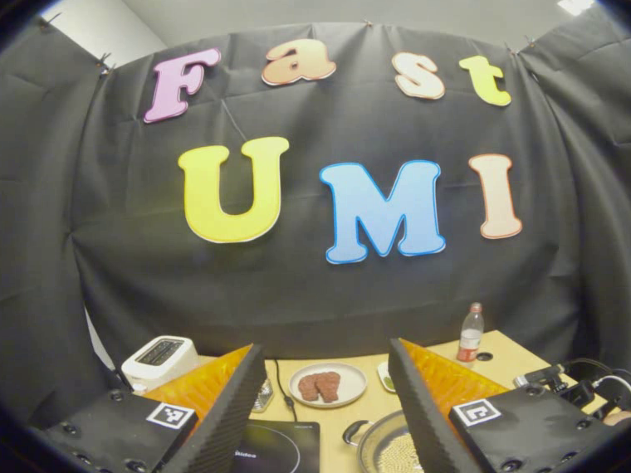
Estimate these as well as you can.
point 339,186 observed depth	79.0 centimetres
point 311,51 distance from viewpoint	76.6 centimetres
camera depth of point 95,267	77.6 centimetres
